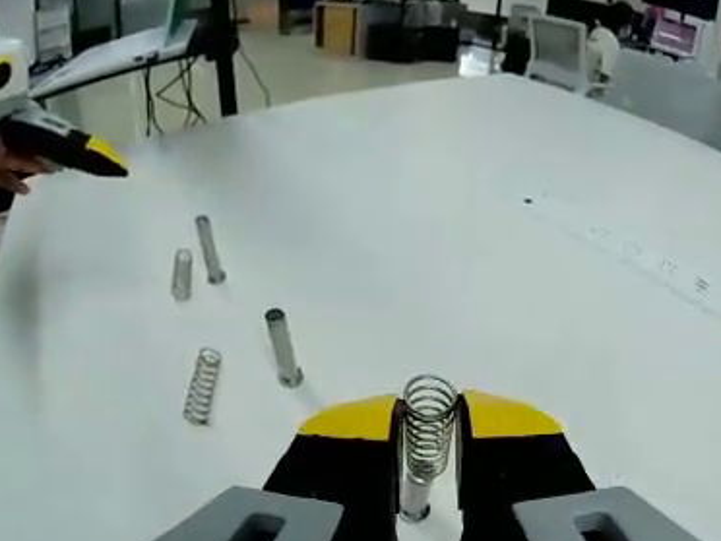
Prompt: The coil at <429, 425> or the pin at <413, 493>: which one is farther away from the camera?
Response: the pin

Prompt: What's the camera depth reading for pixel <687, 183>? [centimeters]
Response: 48.8 cm

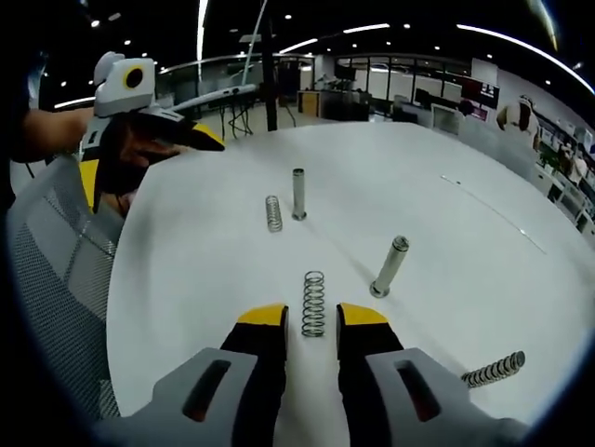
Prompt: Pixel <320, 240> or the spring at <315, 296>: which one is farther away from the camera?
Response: pixel <320, 240>

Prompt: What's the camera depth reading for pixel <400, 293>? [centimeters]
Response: 14.4 cm

